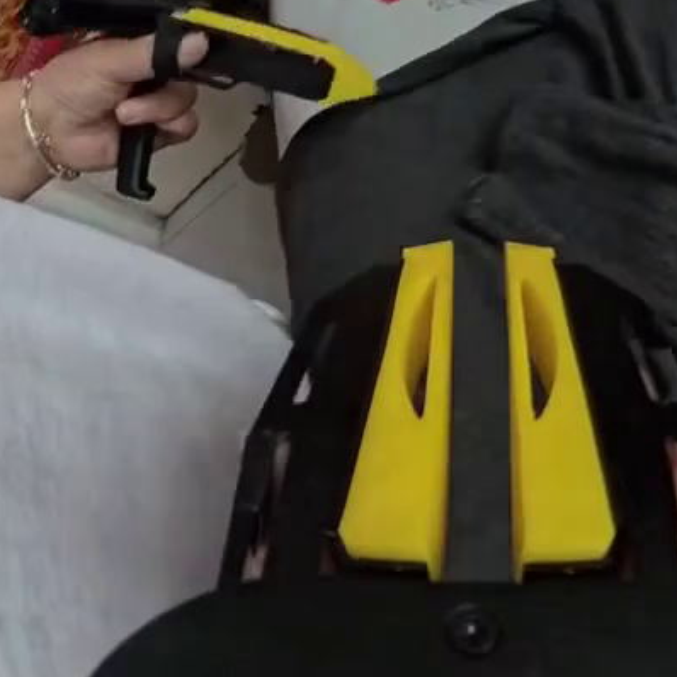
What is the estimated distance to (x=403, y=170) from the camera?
0.279m

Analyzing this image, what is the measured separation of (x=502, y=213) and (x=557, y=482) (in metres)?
0.198

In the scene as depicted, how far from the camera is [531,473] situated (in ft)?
0.217

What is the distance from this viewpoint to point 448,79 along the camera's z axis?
0.275 m

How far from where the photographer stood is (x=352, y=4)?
365 mm

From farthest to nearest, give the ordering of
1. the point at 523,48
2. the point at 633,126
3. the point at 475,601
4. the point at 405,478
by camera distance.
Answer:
the point at 523,48 → the point at 633,126 → the point at 405,478 → the point at 475,601

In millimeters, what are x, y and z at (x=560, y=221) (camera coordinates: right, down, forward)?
(108, -56, 213)

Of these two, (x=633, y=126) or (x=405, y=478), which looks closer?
(x=405, y=478)

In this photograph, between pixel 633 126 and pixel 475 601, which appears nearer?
pixel 475 601

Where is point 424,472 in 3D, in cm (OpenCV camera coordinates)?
(1.2, 2.1, 7.2)

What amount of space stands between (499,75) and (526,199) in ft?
0.305

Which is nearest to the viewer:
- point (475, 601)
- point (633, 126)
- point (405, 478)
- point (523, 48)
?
point (475, 601)

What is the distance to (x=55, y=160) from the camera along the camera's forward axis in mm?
258

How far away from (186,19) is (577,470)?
0.244 m

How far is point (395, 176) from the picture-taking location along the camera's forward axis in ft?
0.925

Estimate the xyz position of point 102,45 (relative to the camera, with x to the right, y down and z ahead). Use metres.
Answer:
(-0.134, -0.145, 0.213)

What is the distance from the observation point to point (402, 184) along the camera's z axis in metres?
0.277

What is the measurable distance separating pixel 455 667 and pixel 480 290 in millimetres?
206

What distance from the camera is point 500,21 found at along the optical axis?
0.812ft

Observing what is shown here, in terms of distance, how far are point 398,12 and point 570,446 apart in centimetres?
38.0

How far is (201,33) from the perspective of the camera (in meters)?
0.201

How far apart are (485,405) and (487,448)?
0.020 m

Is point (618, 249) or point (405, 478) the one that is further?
point (618, 249)
